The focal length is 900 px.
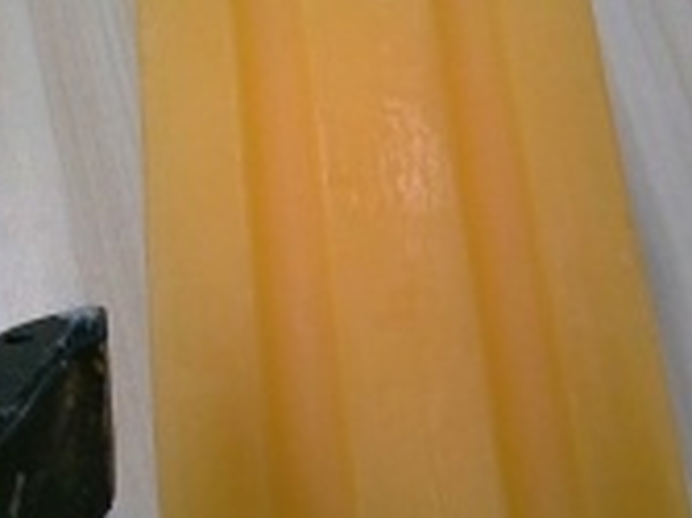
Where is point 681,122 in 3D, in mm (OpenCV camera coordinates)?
(86, -35, 231)

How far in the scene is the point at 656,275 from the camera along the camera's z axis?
21.8 cm

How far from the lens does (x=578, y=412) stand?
0.12 m

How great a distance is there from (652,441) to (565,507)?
0.01m

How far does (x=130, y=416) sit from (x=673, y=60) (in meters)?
0.16

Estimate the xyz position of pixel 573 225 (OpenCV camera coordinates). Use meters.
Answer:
(0.032, -0.005, 0.128)

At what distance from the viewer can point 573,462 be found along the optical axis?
0.12 meters

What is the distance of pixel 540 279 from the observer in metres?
0.13

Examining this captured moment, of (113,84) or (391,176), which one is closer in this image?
(391,176)

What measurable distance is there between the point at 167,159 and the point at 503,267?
5.0cm

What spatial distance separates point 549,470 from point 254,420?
0.04 metres

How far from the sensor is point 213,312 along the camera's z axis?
12.3 centimetres

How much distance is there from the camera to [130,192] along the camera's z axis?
0.22 meters

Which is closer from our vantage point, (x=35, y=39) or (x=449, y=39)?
(x=449, y=39)

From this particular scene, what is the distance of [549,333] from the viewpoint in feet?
0.41

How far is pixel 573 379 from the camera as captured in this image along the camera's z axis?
4.83 inches

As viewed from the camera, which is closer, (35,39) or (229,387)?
(229,387)

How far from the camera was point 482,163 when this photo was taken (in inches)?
5.17

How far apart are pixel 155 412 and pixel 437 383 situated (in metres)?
0.04

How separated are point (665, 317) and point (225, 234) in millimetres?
130

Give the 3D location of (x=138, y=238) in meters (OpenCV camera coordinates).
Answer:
(-0.050, -0.005, 0.217)
